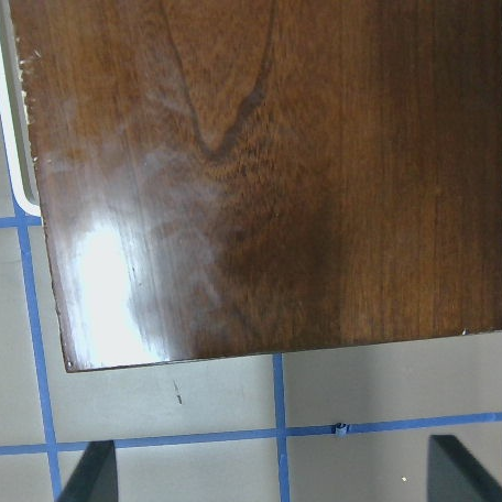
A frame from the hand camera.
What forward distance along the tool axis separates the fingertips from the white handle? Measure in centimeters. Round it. 19
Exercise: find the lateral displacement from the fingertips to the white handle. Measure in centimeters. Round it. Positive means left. 15
